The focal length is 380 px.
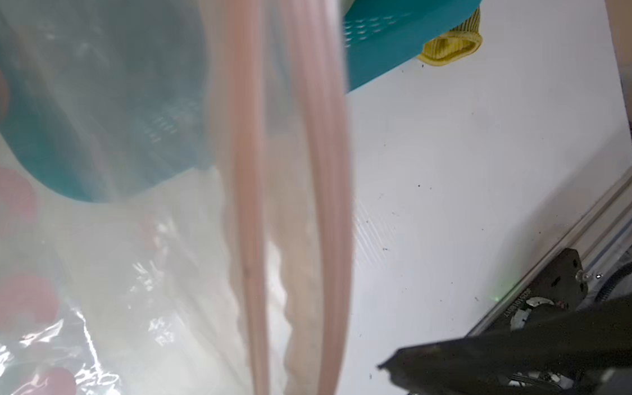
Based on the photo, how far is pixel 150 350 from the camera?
0.811 ft

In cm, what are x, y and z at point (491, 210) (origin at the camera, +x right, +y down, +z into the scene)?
(17.8, 1.6, 41.4)

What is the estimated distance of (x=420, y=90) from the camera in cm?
35.6

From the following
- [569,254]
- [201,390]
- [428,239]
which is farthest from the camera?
[569,254]

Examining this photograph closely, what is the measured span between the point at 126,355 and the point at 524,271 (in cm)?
42.0

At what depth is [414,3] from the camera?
249 mm

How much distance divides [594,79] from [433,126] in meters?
0.23

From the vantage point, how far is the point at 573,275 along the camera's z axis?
1.557 feet

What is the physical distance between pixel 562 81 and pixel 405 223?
235 millimetres

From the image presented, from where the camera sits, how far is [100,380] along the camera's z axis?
0.23 m

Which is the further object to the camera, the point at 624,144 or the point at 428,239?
the point at 624,144

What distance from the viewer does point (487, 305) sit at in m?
0.43

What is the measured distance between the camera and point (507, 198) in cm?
42.3

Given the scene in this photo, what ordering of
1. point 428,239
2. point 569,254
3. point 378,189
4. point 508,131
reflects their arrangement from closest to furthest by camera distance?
point 378,189, point 428,239, point 508,131, point 569,254

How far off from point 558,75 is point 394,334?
12.06 inches

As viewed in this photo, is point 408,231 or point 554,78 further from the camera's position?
point 554,78

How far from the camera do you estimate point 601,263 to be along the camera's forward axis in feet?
1.68

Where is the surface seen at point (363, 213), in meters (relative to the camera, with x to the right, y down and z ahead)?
(0.039, 0.014, 0.339)

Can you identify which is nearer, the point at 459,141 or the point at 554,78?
the point at 459,141

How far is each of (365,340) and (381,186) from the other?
13.5cm

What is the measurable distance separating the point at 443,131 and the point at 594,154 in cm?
22.9

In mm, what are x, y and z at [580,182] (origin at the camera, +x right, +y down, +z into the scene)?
(299, -12, 477)

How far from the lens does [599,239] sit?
1.660 ft
